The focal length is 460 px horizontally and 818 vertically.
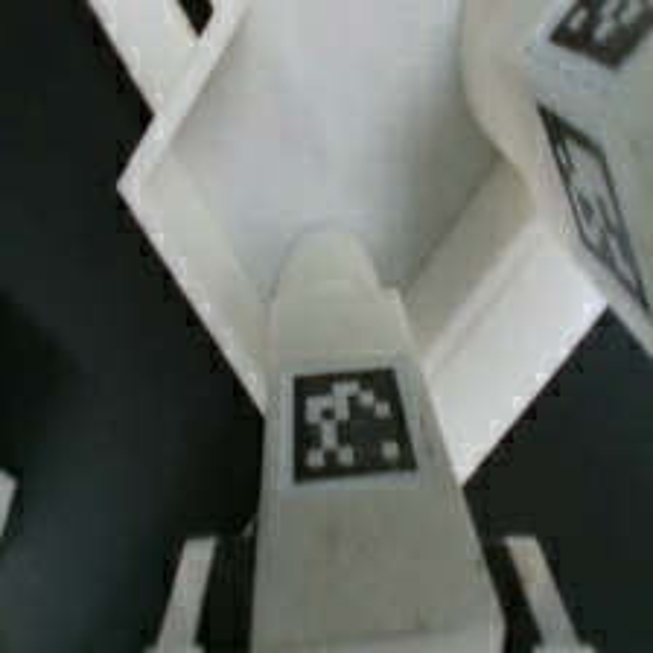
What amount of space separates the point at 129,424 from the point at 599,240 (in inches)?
5.24

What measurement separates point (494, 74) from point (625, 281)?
0.127ft

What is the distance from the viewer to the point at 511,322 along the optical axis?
0.12m

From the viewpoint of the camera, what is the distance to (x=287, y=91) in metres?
0.13

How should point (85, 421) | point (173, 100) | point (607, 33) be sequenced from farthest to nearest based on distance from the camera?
point (85, 421) > point (173, 100) > point (607, 33)

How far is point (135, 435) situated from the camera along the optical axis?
0.15 meters

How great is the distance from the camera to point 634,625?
185mm

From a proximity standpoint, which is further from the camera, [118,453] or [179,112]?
[118,453]

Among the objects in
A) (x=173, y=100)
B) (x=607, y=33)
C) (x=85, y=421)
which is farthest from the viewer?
(x=85, y=421)

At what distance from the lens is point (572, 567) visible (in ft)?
0.58

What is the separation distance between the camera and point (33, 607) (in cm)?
16.3

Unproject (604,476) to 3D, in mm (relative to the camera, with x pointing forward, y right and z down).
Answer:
(166, 98, 31)

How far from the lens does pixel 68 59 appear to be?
0.12 meters

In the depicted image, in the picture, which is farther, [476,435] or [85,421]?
[85,421]

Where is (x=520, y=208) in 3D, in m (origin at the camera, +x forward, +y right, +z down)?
(0.117, 0.048, -0.016)

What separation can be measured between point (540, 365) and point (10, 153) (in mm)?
147

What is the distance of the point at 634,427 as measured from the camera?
0.531 ft

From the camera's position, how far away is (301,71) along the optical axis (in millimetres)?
126

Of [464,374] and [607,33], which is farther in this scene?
[464,374]

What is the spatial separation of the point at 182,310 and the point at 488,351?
0.09 metres

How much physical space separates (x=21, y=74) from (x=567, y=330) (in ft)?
0.48

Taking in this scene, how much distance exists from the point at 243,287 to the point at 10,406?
0.259 ft

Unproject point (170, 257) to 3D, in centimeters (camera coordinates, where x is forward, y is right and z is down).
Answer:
(10.8, -3.8, -0.8)
